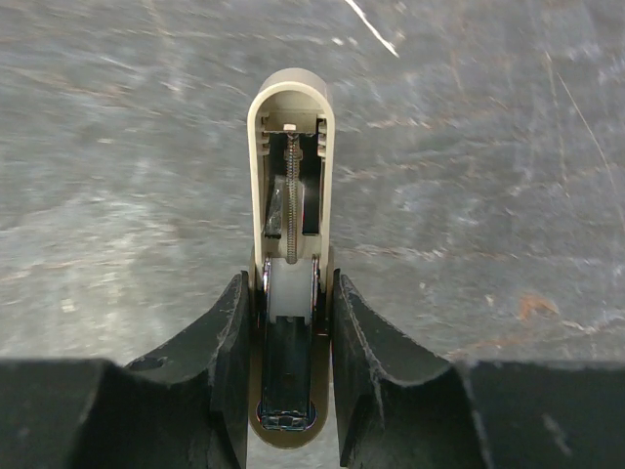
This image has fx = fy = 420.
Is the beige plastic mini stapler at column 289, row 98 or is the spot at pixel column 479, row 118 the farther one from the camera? The spot at pixel column 479, row 118.
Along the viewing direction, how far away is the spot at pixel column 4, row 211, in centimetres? Roughly 17.8 cm.
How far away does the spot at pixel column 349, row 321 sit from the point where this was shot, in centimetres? Roughly 10.1 cm.
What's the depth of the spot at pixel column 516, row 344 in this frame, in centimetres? Roughly 19.8 cm.
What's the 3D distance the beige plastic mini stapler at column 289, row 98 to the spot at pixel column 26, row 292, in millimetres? Roughly 148 mm.
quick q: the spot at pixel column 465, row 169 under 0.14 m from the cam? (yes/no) No.
